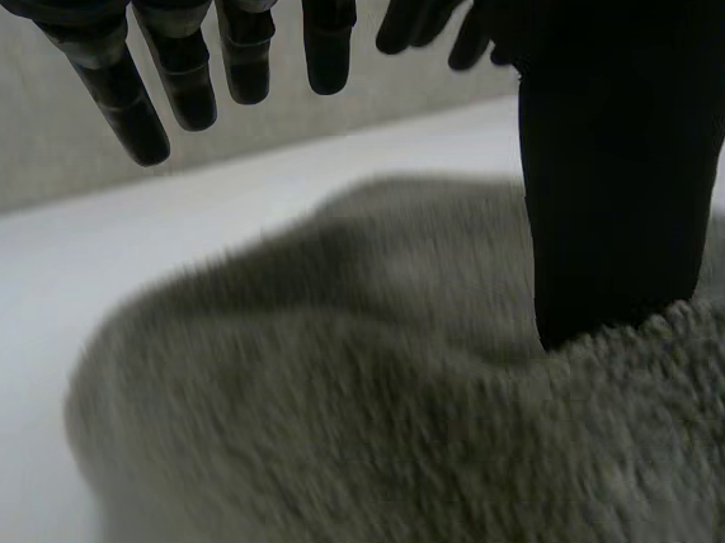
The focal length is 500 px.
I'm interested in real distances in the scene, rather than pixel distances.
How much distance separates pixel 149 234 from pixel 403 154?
0.993 feet

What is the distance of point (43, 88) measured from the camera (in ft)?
1.66

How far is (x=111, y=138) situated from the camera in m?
0.55

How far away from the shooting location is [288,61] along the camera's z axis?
629 mm

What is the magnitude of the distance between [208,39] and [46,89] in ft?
0.59

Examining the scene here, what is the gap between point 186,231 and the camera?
1.477ft

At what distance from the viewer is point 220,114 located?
23.79 inches

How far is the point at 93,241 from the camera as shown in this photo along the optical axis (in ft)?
1.47

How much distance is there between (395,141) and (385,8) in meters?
0.19

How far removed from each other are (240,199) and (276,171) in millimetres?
86

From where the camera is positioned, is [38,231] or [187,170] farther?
[187,170]

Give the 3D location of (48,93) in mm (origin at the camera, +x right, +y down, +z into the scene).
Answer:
(-327, -186, 509)

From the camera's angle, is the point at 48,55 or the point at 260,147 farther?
the point at 260,147

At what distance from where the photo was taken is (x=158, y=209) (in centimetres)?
50.4

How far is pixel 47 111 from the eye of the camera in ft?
1.69

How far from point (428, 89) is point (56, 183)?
0.52 meters

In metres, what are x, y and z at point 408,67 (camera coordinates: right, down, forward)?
(0.065, -0.292, 0.721)

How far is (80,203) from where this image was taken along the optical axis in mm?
535

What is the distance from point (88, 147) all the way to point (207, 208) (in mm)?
173

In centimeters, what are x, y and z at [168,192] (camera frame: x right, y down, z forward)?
(-21.6, -8.8, 54.7)
